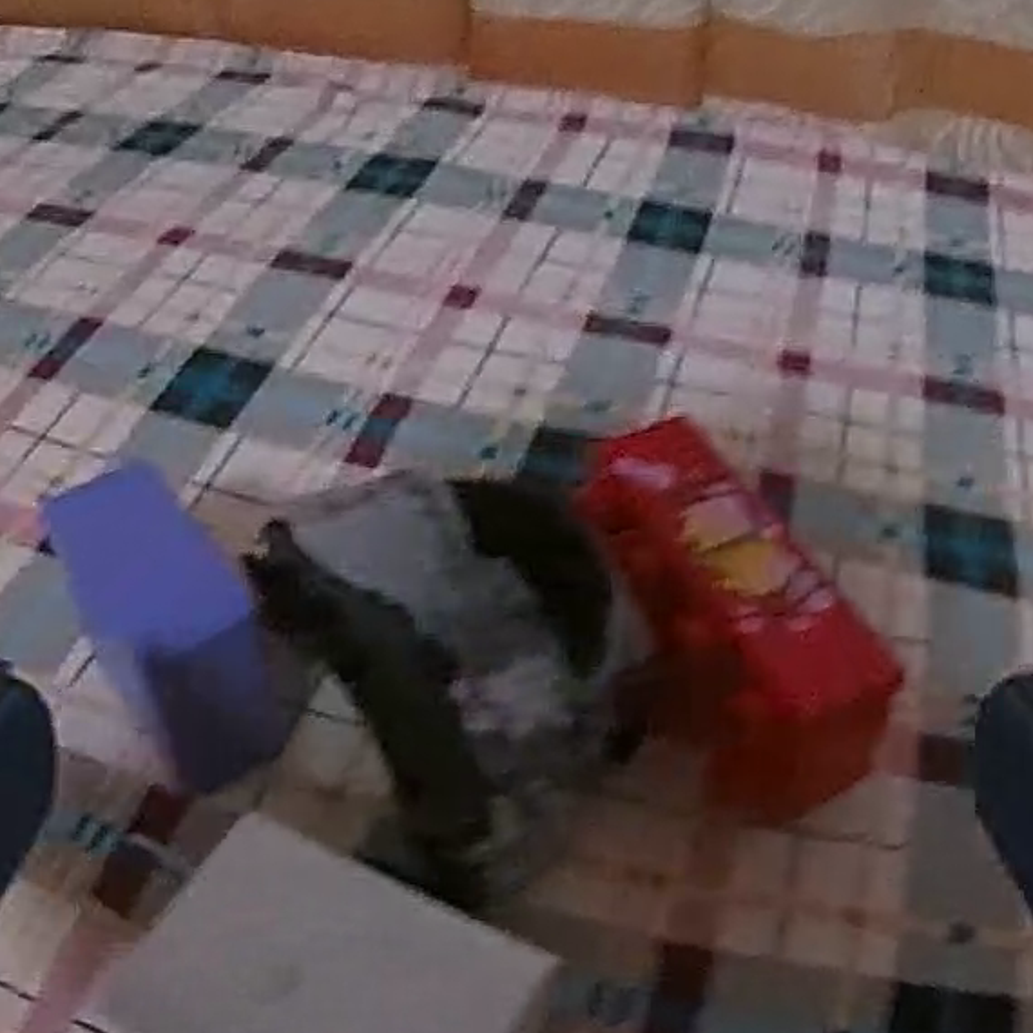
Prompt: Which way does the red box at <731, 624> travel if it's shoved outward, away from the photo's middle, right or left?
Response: Right.

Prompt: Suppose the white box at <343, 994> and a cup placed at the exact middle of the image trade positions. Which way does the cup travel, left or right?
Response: Left.

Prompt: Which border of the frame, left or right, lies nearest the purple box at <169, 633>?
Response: Left.

